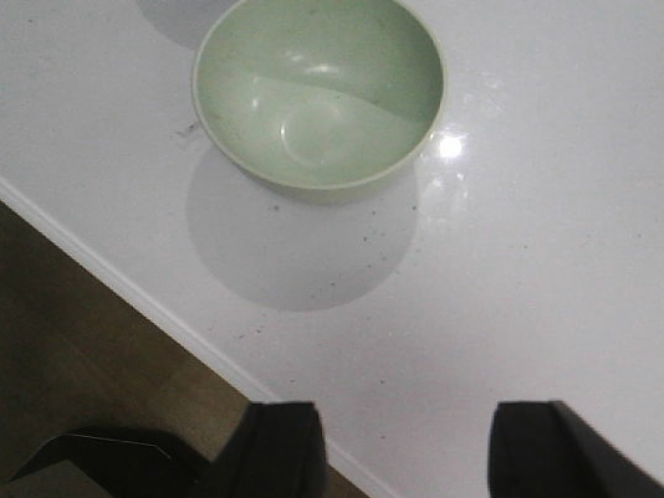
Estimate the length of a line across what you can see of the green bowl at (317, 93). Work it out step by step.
Actual span ≈ 12.9 cm
Edge pixels: (193, 95), (442, 95)
Span in the image = 442 - 193 = 249 px
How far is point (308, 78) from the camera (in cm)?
38.9
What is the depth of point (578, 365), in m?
0.34
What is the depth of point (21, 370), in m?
1.03
